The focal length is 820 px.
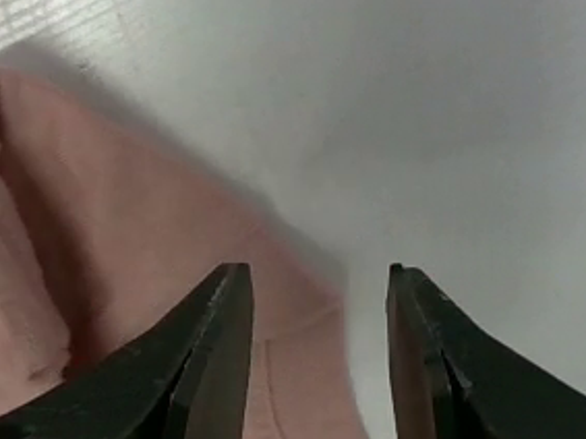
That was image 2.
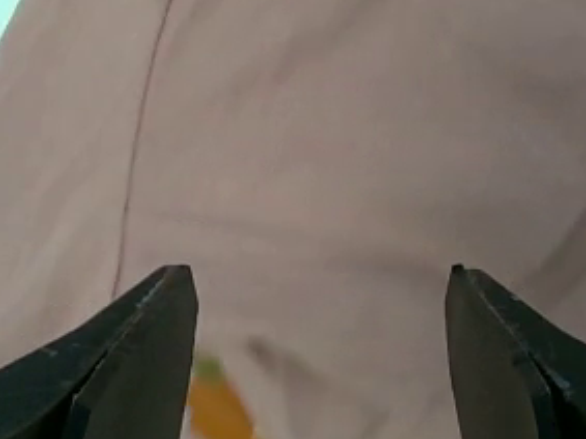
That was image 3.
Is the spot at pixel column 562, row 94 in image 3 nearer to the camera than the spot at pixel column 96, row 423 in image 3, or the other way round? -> The spot at pixel column 96, row 423 in image 3 is in front.
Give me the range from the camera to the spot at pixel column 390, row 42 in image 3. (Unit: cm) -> 27.4 cm.
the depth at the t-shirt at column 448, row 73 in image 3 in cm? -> Somewhere near 27.2 cm.
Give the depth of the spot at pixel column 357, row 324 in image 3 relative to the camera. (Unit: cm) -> Depth: 28.7 cm.
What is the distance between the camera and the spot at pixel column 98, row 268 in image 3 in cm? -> It's roughly 30.1 cm from the lens.
